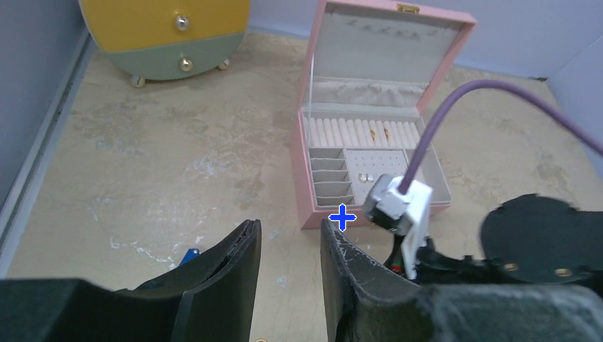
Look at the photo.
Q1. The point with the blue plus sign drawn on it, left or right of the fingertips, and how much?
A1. right: 6.0 centimetres

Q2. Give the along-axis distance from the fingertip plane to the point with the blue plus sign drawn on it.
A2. roughly 17.4 centimetres

